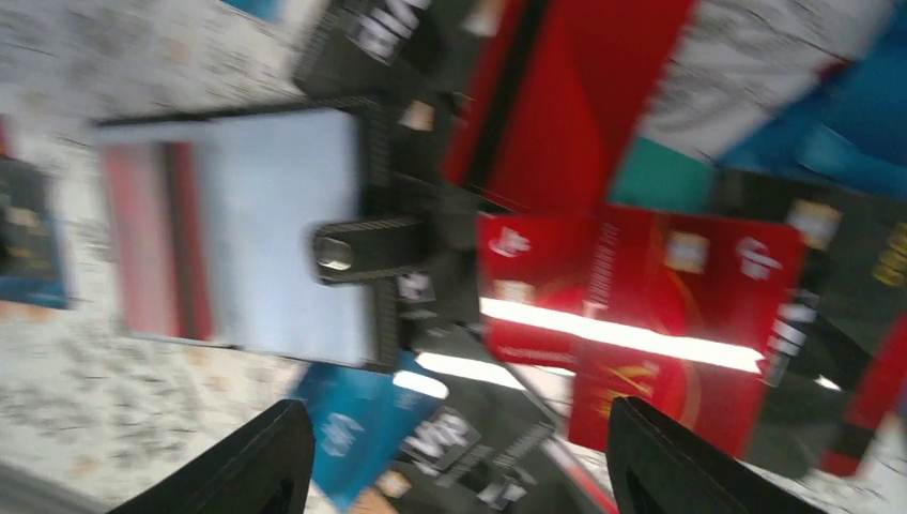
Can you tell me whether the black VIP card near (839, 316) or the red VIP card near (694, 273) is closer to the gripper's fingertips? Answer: the red VIP card
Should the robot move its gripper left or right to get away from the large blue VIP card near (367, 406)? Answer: right
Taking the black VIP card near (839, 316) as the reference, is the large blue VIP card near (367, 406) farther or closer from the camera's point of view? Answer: farther
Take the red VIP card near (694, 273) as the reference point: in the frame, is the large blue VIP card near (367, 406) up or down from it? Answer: down
